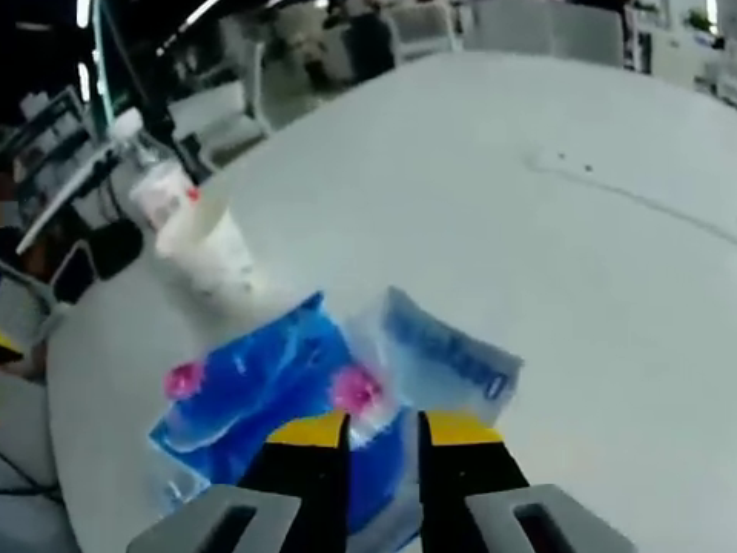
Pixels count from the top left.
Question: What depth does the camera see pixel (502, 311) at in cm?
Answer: About 19.1 cm

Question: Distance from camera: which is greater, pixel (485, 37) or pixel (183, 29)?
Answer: Pixel (183, 29)

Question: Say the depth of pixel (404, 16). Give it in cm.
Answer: About 184.6 cm

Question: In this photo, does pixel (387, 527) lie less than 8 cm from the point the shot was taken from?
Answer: Nope

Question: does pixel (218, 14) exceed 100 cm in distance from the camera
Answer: Yep

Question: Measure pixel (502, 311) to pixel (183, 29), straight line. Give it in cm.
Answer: About 469.7 cm

